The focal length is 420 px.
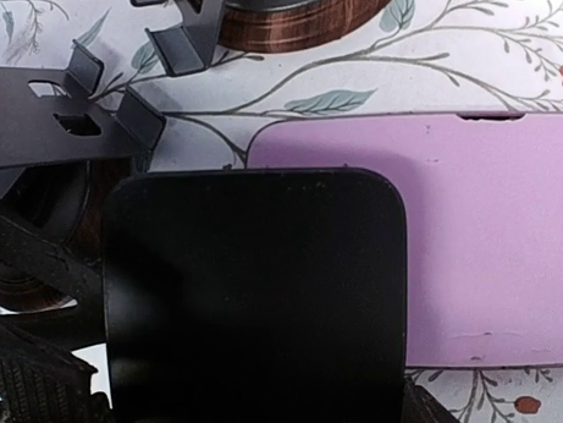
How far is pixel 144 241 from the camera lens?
9.0cm

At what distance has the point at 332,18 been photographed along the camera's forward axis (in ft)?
0.41

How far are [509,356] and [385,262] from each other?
46 mm

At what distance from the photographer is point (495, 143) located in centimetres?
10.5

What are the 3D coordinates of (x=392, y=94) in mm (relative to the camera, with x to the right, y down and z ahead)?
(35, -36, 123)

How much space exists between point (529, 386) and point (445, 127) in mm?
78

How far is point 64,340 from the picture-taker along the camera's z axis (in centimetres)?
9.9

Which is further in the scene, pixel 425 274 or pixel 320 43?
pixel 320 43

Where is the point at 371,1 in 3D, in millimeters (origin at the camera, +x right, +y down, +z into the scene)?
(31, -69, 124)

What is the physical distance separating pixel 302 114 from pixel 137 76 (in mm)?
72

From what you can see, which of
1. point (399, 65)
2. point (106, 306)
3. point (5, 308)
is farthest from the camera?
point (5, 308)

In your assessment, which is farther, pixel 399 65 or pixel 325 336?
pixel 399 65

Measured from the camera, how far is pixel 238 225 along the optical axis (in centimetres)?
9.2

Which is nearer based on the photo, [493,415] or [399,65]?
[493,415]

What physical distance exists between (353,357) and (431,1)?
11.5 centimetres

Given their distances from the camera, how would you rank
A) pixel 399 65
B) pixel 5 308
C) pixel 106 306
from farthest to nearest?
pixel 5 308
pixel 399 65
pixel 106 306

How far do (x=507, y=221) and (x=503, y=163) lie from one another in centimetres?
1.6

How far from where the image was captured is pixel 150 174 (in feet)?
0.30

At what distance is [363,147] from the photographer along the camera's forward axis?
0.12 metres

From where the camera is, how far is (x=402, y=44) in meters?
0.12

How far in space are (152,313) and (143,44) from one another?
117 mm

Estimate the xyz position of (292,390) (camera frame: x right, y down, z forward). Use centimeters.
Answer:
(0.3, 4.1, 9.0)

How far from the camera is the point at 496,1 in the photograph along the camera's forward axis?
0.12 m
